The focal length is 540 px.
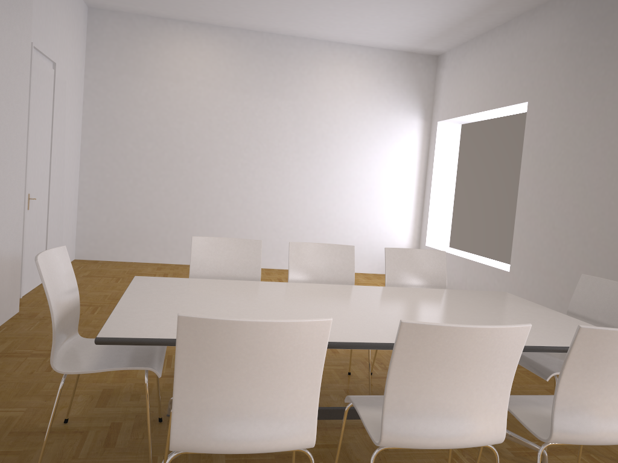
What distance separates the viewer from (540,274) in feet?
18.3

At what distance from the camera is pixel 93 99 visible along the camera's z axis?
7452 millimetres

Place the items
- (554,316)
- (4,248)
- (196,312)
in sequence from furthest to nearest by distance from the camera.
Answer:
(4,248)
(554,316)
(196,312)

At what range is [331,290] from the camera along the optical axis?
317cm

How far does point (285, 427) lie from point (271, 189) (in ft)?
21.1

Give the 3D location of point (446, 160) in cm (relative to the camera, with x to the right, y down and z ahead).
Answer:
(214, -94, 834)

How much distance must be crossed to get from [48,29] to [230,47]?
2.73 meters

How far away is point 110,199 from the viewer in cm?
761

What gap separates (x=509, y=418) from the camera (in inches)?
130

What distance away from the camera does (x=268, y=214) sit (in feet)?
26.5

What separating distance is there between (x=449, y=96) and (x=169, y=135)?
13.6 feet

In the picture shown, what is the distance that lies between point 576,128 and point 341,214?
384 cm

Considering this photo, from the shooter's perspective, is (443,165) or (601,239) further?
(443,165)

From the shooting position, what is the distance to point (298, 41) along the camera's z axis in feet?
26.1

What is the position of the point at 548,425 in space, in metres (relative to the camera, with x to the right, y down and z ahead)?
(0.95, 0.82, 2.13)

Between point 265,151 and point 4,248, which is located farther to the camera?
point 265,151

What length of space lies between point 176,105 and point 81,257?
101 inches

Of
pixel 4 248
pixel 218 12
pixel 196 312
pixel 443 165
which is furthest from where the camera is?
pixel 443 165

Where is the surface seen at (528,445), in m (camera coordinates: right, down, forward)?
(1.12, 1.15, 2.72)

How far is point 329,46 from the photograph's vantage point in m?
8.05

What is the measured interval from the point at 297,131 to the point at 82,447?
6.10 m

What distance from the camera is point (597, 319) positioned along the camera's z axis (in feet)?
10.1

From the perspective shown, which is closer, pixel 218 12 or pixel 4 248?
pixel 4 248
